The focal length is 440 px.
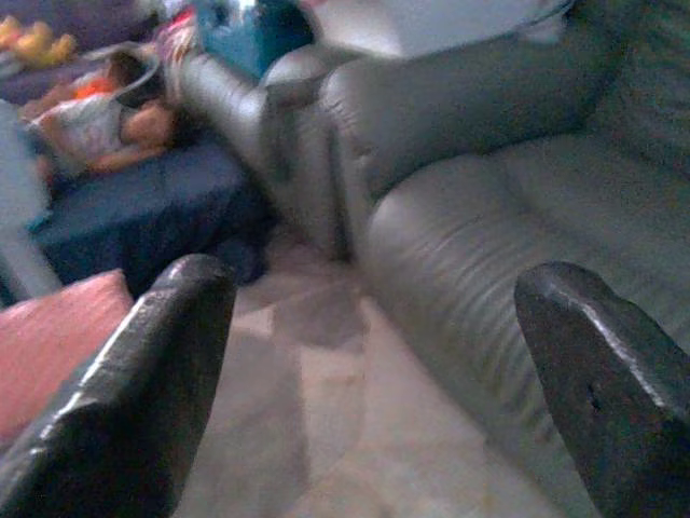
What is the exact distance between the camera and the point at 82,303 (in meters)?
0.688

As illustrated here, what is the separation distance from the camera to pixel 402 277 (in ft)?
2.170

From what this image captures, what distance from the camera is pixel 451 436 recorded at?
2.766 feet

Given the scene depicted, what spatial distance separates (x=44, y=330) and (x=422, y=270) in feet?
1.812

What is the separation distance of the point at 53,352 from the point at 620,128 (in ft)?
3.385

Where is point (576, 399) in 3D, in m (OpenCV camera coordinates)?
(0.041, 0.025, 0.079)

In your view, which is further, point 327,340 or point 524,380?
point 327,340

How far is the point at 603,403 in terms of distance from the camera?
0.228 ft

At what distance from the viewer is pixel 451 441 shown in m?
0.837

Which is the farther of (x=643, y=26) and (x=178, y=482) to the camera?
(x=643, y=26)

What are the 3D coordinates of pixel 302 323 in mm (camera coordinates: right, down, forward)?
(-115, 160, 1088)

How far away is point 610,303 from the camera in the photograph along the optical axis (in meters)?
0.075

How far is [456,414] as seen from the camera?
866 millimetres

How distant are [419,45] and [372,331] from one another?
0.617m

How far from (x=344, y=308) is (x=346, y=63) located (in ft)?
1.878

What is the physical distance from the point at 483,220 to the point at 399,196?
140 millimetres

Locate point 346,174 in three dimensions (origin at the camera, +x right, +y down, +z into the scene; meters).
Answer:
(-0.004, -0.155, 0.812)

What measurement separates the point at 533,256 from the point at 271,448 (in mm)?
622

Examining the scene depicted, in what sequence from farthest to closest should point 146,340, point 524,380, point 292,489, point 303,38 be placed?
point 303,38, point 292,489, point 524,380, point 146,340

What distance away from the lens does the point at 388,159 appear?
0.684 meters

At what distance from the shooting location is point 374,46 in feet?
2.632

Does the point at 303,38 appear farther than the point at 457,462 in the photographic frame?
Yes

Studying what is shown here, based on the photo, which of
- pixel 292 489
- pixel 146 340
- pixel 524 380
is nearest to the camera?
pixel 146 340
